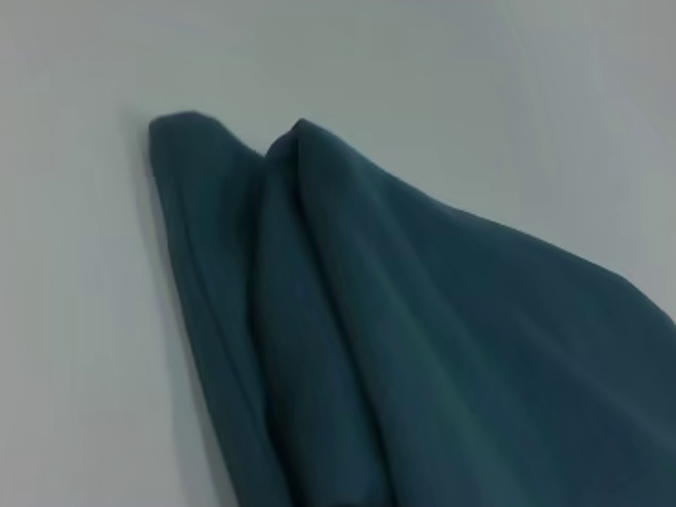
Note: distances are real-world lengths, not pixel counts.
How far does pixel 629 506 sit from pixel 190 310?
6.83 inches

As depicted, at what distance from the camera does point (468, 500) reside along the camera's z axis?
0.918ft

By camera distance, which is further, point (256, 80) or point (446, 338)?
point (256, 80)

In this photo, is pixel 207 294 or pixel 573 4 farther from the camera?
pixel 573 4

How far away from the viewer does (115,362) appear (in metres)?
0.274

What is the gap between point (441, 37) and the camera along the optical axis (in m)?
0.596

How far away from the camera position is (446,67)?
573mm

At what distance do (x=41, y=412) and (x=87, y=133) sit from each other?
0.108m

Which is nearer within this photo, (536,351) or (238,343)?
(238,343)

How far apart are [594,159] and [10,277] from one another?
0.424m

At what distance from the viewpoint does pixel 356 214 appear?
1.113 ft

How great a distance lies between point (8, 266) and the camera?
271mm

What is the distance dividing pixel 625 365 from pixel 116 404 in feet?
0.842

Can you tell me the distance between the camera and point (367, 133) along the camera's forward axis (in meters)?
0.455

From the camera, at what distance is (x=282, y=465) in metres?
0.280

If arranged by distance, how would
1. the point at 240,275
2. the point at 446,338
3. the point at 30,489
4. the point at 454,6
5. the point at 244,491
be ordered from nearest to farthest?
1. the point at 30,489
2. the point at 244,491
3. the point at 240,275
4. the point at 446,338
5. the point at 454,6

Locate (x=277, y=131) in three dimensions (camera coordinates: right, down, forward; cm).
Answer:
(-2.2, -4.4, 40.5)

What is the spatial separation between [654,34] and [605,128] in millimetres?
326

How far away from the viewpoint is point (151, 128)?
0.348m

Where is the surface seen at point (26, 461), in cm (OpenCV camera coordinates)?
(-6.7, 4.5, 23.6)

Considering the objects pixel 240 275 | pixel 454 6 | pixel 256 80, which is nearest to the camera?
pixel 240 275

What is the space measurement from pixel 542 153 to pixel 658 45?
0.414 metres

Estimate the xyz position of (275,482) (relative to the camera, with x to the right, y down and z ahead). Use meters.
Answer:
(-0.015, 0.056, 0.274)
